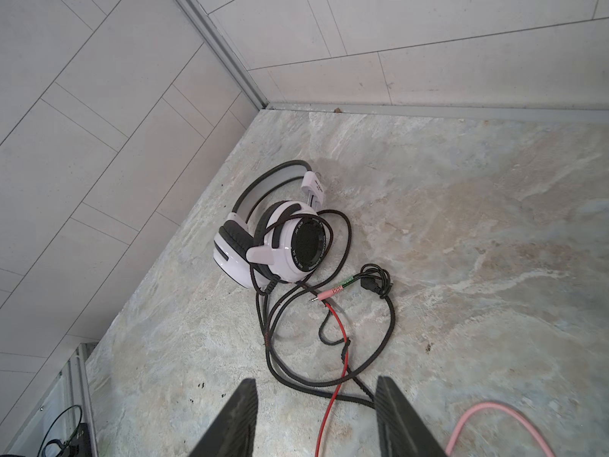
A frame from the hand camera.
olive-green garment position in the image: Not in this picture.
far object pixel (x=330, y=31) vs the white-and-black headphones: Pixel (x=330, y=31).
